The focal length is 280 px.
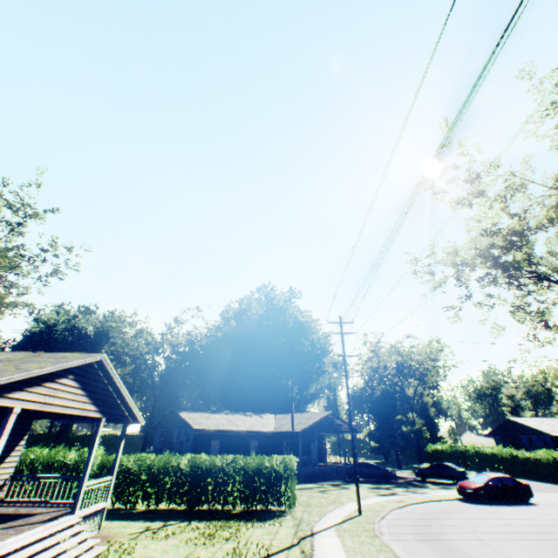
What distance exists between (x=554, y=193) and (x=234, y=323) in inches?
2450

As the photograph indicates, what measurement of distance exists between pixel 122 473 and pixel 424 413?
71.0 metres

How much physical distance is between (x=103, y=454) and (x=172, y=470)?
430 centimetres

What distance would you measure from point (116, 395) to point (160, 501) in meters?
7.73

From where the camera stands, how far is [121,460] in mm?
17188

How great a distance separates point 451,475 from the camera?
27984 millimetres

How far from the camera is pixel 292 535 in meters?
12.4

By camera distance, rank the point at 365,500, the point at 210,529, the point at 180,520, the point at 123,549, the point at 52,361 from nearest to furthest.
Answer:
1. the point at 52,361
2. the point at 123,549
3. the point at 210,529
4. the point at 180,520
5. the point at 365,500

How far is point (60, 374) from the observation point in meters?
9.98

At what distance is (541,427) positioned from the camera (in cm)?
3594

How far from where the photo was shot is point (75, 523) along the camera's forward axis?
10641mm

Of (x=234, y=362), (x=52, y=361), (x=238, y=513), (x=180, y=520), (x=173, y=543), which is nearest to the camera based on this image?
(x=52, y=361)

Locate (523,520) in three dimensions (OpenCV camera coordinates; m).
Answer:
(13.29, 13.15, 15.16)

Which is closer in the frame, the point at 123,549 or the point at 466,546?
the point at 123,549

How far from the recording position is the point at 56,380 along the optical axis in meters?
9.78

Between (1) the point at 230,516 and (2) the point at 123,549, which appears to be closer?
(2) the point at 123,549

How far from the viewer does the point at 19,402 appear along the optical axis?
8.38 meters

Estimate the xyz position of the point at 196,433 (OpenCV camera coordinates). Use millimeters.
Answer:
(-8278, 15549, 28031)

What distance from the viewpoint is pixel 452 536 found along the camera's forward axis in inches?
495

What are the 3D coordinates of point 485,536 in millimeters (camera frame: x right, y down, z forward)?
(9313, 11637, 12602)

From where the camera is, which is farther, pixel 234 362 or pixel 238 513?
pixel 234 362

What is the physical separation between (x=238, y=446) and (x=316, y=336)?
35179 mm

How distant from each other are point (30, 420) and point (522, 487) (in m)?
31.9
